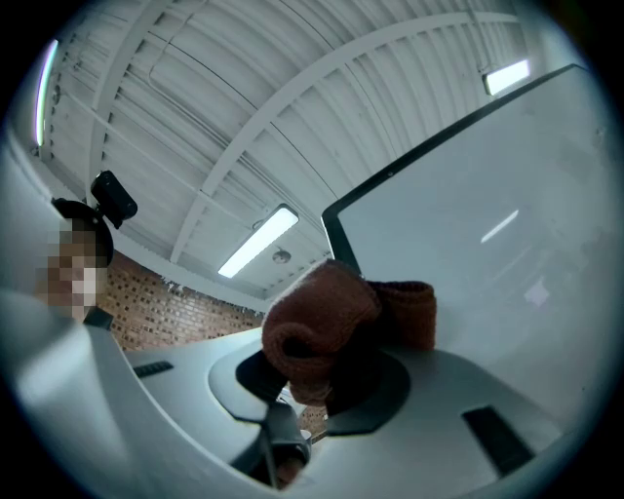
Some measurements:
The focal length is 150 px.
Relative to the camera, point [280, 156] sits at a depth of 111.8 cm.
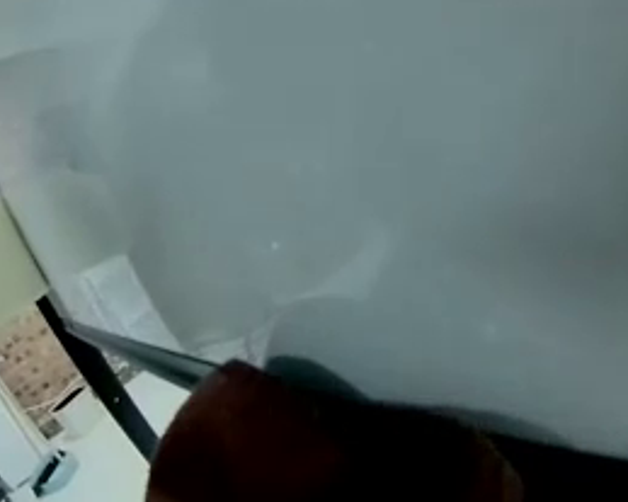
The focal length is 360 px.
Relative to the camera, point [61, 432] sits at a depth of 187.1 cm.
